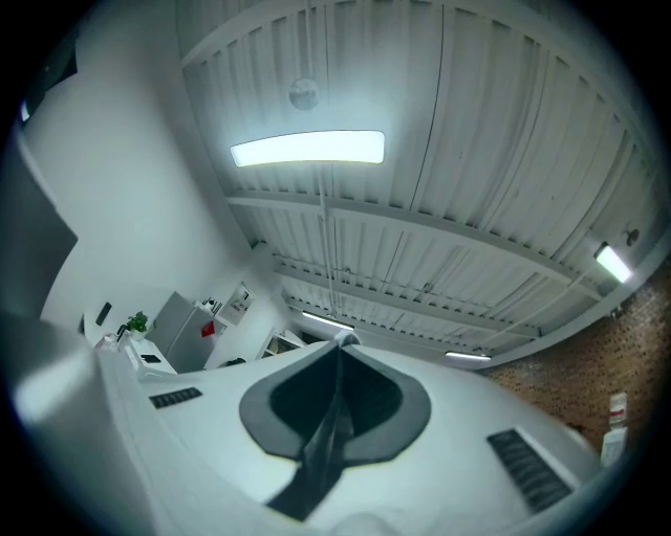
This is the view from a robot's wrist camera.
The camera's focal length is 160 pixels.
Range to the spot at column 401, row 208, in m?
1.302 m.

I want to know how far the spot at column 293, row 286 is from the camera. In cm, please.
350.8 cm.

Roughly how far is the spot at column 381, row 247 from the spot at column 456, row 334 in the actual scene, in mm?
2736 mm.

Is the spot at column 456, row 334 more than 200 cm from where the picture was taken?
Yes.

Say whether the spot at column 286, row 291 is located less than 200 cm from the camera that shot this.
No.

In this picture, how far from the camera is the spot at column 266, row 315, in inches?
124.2 in.

